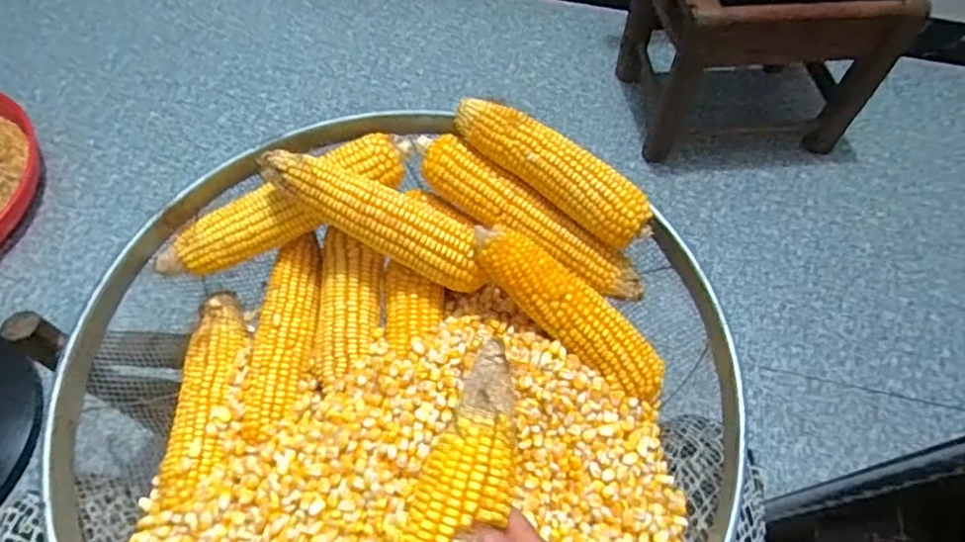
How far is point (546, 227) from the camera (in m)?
0.51
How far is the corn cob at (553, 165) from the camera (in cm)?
51.5
